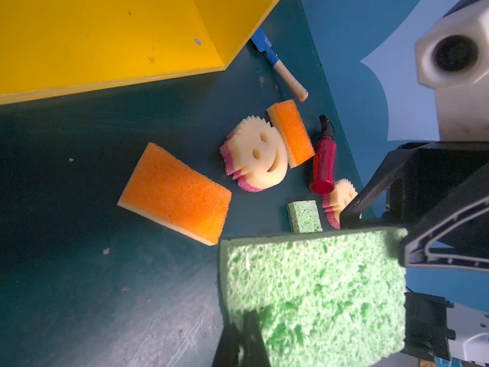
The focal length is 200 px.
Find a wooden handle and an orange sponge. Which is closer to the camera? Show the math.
Wooden handle: pixel (298, 89), depth ~ 42.0 cm
Orange sponge: pixel (168, 193), depth ~ 22.3 cm
Depths: 22.3 < 42.0
Closer: orange sponge
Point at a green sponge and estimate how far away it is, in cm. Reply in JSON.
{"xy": [323, 284], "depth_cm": 10.4}
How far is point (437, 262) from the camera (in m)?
0.125
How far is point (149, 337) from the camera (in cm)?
20.7
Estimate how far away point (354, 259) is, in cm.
11.2
